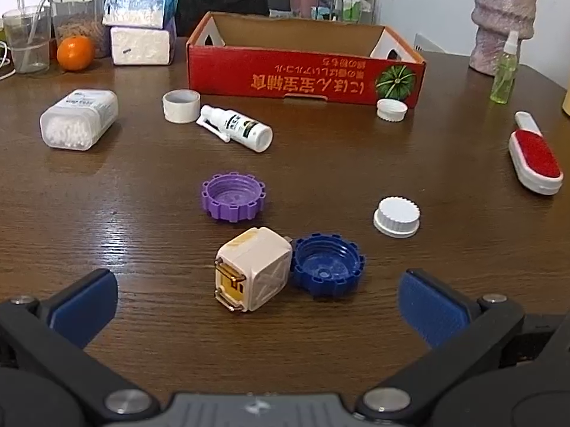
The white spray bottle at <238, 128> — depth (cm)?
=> From the look of it, the white spray bottle at <238, 128> is 46.7 centimeters from the camera.
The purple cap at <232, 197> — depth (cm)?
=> From the look of it, the purple cap at <232, 197> is 38.1 centimeters from the camera.
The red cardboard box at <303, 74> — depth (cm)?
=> From the look of it, the red cardboard box at <303, 74> is 57.7 centimeters from the camera.
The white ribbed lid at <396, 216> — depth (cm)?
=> From the look of it, the white ribbed lid at <396, 216> is 35.9 centimeters from the camera.
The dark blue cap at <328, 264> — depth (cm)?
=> From the look of it, the dark blue cap at <328, 264> is 32.2 centimeters from the camera.
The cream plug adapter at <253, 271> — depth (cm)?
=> From the look of it, the cream plug adapter at <253, 271> is 26.6 centimeters from the camera.
